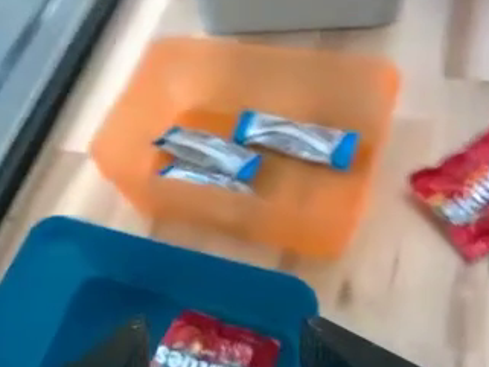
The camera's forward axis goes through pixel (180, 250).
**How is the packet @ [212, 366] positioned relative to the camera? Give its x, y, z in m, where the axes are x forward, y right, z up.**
[0.302, 0.019, -0.071]

